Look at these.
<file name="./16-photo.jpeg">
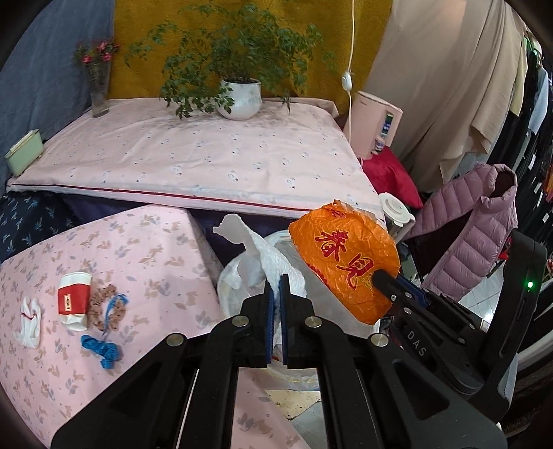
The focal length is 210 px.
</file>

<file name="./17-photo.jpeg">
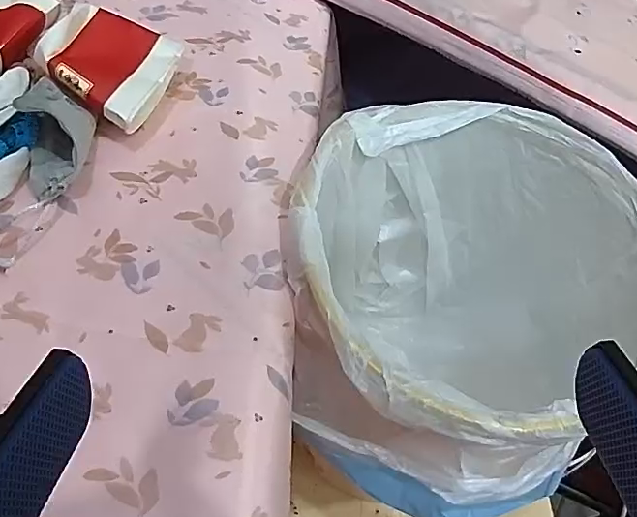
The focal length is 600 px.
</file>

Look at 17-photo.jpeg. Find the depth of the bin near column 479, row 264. 51.4 cm
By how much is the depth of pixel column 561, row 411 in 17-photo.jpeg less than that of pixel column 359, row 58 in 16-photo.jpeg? 30.4 cm
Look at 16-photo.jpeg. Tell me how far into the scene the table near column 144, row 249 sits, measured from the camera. 32.3 cm
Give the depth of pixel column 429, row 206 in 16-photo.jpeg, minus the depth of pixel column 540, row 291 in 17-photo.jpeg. 24.0 cm
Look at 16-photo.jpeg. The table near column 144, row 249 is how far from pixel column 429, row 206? 95.5 cm
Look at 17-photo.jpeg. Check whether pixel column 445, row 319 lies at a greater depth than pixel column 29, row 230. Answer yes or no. yes
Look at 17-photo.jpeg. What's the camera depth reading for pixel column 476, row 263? 51.7 cm
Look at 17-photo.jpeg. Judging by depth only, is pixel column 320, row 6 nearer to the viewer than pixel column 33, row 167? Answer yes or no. no
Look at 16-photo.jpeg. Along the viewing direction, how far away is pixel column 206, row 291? 29.8 cm
